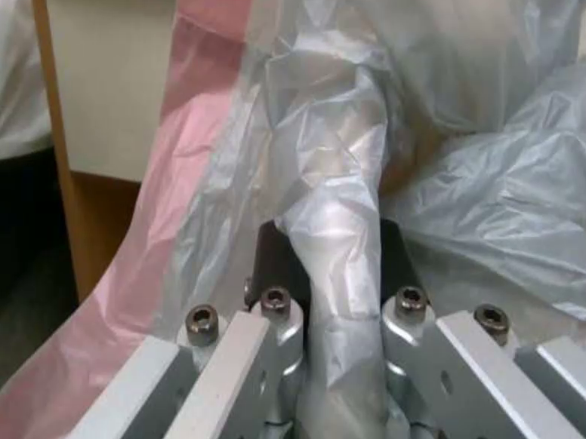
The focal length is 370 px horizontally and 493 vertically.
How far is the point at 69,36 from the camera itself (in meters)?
0.33

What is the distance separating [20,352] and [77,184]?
301mm

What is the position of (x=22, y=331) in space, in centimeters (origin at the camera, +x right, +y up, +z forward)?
(-43.7, -13.6, 58.9)

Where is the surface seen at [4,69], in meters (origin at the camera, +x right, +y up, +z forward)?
(-0.281, 0.110, 0.351)

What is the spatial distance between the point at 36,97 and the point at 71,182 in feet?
0.26

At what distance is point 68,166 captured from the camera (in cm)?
38.8

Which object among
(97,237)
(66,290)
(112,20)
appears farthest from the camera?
(66,290)

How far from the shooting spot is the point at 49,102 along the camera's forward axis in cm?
35.8

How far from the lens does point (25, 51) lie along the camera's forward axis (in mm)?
368

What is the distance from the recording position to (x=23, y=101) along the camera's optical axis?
38.1cm

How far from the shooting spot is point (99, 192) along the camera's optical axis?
1.499 ft

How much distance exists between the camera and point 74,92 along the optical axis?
35.2cm

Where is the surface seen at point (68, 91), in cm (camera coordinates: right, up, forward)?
(-21.8, 9.3, 35.2)

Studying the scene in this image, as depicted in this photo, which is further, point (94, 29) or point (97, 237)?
point (97, 237)

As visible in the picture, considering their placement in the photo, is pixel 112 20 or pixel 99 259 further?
pixel 99 259

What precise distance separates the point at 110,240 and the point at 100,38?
23.8cm

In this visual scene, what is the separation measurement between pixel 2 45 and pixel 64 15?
0.256 feet

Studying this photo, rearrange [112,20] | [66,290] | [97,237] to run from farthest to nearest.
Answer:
1. [66,290]
2. [97,237]
3. [112,20]

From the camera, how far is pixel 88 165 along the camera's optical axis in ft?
1.27

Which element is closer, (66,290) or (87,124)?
(87,124)

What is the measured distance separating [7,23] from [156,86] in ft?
0.51

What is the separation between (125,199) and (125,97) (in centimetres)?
21.1

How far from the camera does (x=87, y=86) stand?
0.35 metres
